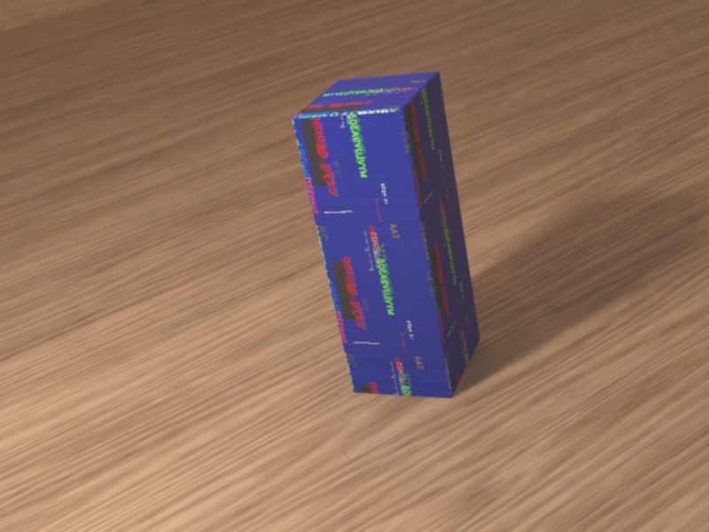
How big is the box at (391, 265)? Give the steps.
True size ≈ 20.4 cm
Endpoints: (363, 78), (411, 395)
Apparent size = √((411 - 363)² + (395 - 78)²) = 321 px
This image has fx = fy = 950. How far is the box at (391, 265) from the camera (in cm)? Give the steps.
Distance from the camera = focal length · true size / apparent size = 950 · 20.4 / 321 = 60.4 cm
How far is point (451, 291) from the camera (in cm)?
60.1
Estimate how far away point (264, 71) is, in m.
1.52
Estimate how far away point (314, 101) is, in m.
0.57
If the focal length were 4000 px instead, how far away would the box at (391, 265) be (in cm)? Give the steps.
Distance from the camera = focal length · true size / apparent size = 4000 · 20.4 / 321 = 254.2 cm
